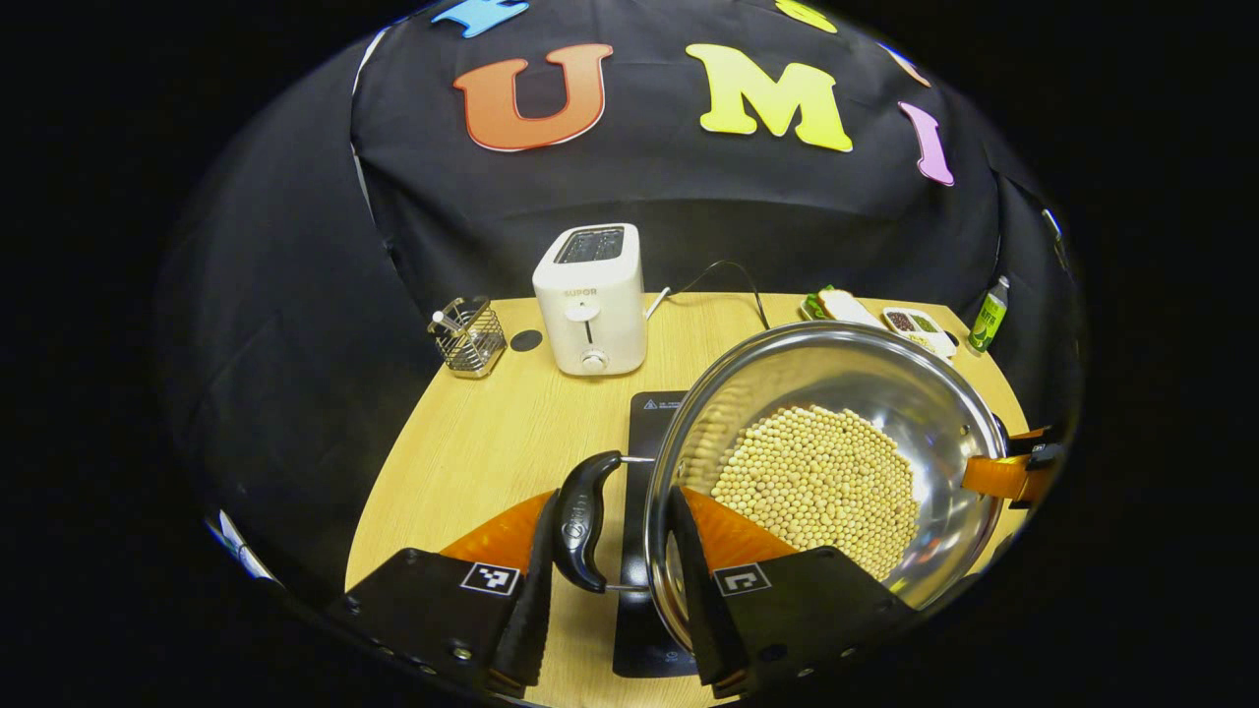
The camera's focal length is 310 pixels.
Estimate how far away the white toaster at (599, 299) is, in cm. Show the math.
True span: about 11.4 cm
Edge pixels: (539, 305), (642, 296)
Apparent span = sqrt((642 - 539)^2 + (305 - 296)^2) = 103 px
Distance = focal length * true span / apparent span = 310 * 11.4 / 103 = 34.3 cm
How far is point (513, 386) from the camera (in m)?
0.41
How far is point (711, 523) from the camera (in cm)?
10.3
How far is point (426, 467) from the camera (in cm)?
30.6
